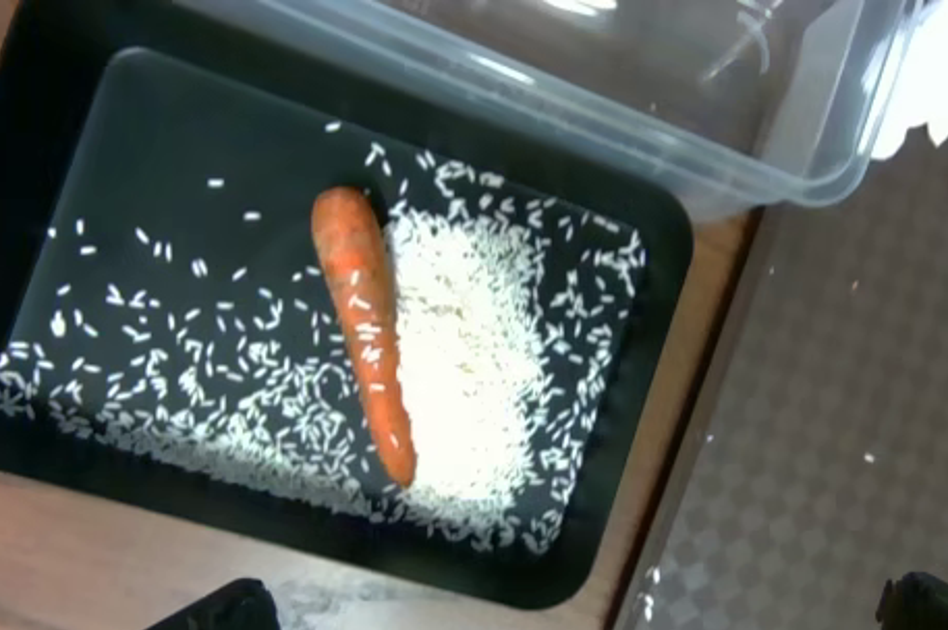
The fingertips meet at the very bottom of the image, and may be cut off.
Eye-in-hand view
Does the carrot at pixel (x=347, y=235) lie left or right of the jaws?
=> left
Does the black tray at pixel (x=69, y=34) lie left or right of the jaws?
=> left
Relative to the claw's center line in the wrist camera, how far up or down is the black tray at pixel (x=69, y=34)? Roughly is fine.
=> up: 77 millimeters
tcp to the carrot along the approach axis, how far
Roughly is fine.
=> 200 millimeters
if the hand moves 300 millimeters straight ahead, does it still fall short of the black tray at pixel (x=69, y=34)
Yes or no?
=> no
